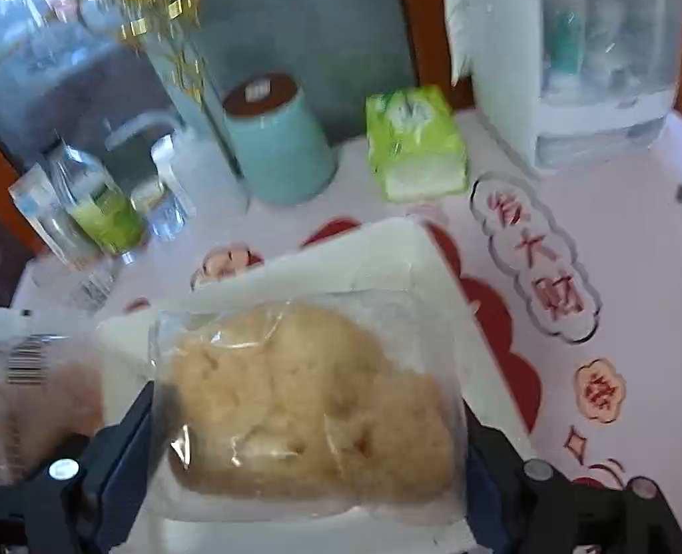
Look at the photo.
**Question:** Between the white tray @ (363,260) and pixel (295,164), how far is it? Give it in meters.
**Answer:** 0.168 meters.

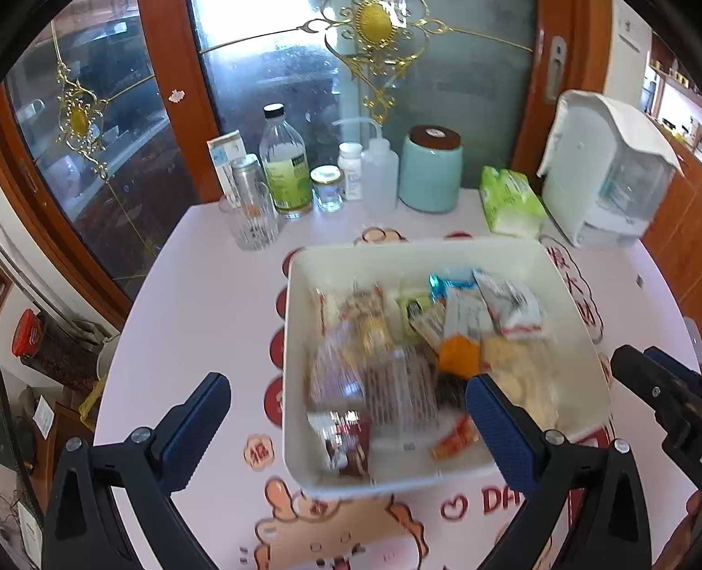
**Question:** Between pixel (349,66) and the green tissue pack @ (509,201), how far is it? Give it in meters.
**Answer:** 0.350 meters.

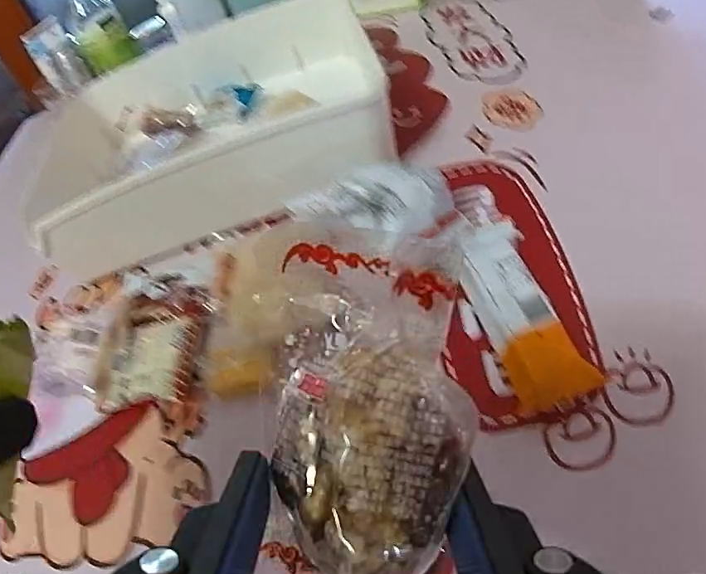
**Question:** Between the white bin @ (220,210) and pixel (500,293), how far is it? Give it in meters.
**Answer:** 0.217 meters.

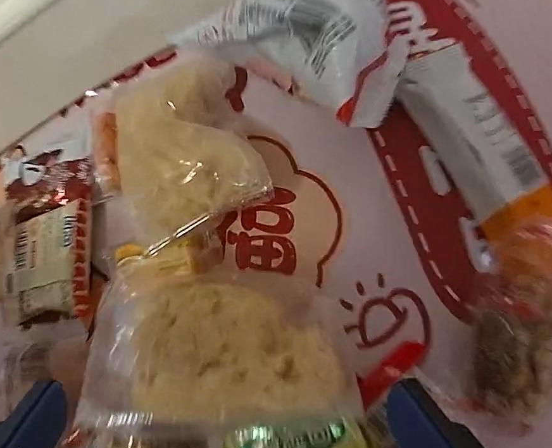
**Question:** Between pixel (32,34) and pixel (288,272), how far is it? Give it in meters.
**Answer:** 0.184 meters.

